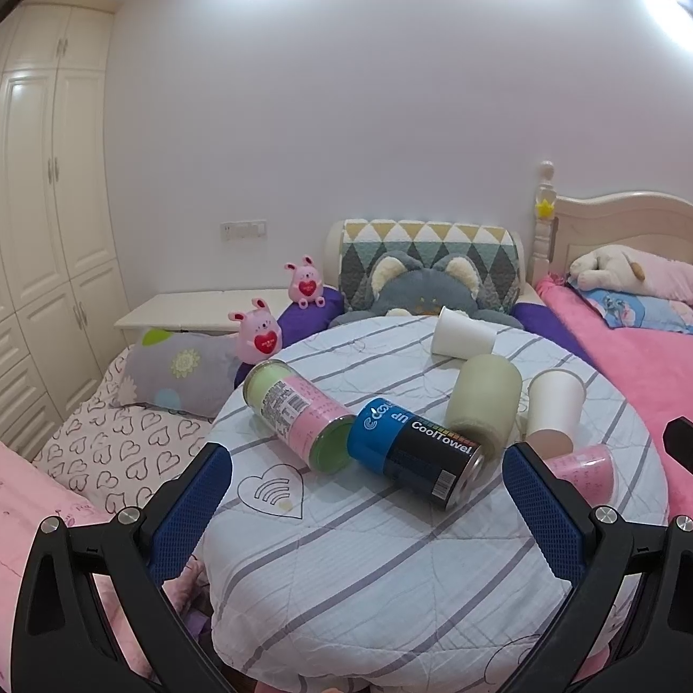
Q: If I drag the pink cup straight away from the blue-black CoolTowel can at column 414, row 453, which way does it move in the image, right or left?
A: right
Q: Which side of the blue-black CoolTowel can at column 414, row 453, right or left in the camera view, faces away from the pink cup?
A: left
